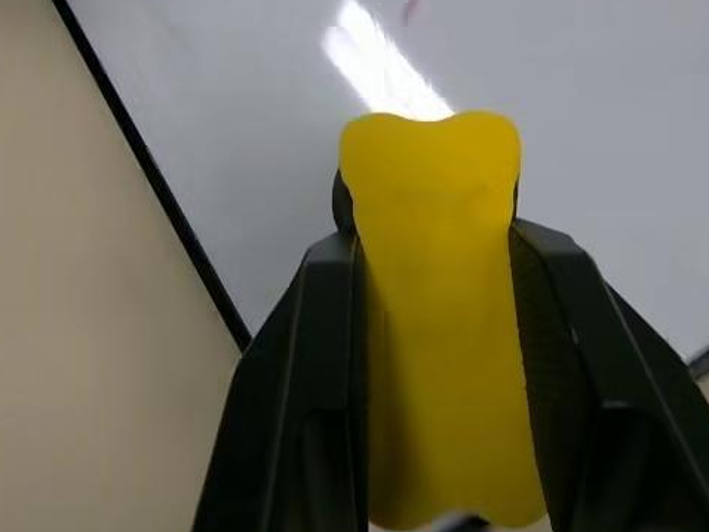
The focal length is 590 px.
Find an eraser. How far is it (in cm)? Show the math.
Position in the image: (438, 283)
Edges: (428, 122), (455, 510)
Size in the image = √((455 - 428)² + (510 - 122)²) = 389 px
Actual size ≈ 6.1 cm
Depth = focal length · actual size / size in the image = 590 · 6.1 / 389 = 9.3 cm
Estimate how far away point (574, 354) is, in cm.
6.5
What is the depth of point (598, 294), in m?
0.072
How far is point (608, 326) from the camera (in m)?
0.067
